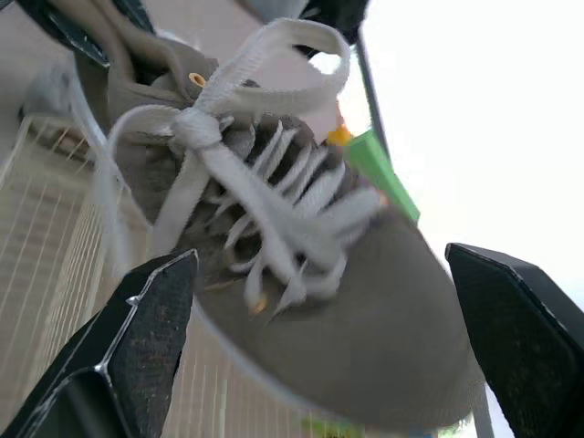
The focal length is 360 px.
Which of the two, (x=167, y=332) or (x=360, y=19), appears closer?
(x=167, y=332)

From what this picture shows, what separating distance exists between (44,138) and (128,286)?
0.375 meters

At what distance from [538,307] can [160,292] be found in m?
0.074

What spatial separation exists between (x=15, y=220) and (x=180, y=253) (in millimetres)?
319

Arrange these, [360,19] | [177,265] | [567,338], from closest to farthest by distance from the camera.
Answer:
[567,338], [177,265], [360,19]

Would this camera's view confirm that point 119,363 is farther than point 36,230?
No

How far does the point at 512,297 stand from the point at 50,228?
0.386m

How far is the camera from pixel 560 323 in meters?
0.061

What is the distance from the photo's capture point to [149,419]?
0.226 ft

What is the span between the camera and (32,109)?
36.3cm

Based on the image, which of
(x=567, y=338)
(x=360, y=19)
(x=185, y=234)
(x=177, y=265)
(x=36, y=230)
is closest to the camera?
(x=567, y=338)

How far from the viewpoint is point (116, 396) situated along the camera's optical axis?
5.9cm

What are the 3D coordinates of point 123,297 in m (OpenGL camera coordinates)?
(-0.033, -0.015, -0.070)

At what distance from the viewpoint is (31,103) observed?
36.5cm

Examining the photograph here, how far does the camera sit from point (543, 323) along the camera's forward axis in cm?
6.3

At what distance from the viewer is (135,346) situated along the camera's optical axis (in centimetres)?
6.6

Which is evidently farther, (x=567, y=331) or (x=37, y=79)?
(x=37, y=79)

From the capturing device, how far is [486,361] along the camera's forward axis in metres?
0.083

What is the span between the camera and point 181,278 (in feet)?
0.298

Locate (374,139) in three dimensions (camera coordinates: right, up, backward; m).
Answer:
(0.144, 0.139, -0.625)

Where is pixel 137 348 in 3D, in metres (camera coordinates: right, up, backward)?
(-0.029, -0.024, -0.066)

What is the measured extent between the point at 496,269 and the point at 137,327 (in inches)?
2.96
